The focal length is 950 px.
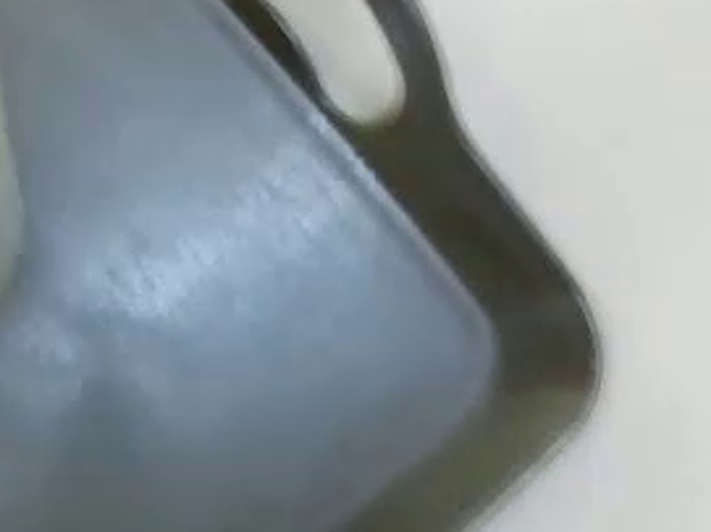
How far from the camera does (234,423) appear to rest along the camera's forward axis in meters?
0.256

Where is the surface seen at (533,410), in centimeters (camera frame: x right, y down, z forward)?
(5.2, 4.0, 26.7)

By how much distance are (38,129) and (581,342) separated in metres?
0.160

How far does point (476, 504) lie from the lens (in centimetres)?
25.3

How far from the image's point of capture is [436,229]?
0.270 m

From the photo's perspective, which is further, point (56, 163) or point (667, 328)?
point (667, 328)

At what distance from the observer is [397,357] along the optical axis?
269mm

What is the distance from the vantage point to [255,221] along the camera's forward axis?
259 mm

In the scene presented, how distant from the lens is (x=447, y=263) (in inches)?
10.78

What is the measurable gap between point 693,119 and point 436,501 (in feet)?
0.497

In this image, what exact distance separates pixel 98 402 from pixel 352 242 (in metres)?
0.083

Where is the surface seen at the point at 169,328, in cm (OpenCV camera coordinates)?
(-5.0, 1.7, 25.2)

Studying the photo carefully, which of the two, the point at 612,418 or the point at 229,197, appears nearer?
the point at 229,197

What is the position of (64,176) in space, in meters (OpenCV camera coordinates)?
(-0.077, -0.025, 0.246)

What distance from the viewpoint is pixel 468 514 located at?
251 millimetres

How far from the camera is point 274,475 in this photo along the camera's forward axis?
0.258 metres

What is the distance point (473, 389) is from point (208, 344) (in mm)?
78

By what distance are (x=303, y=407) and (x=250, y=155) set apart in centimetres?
7.1

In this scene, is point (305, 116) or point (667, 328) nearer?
point (305, 116)

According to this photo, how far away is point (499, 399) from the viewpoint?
0.900 feet

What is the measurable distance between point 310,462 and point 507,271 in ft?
0.252
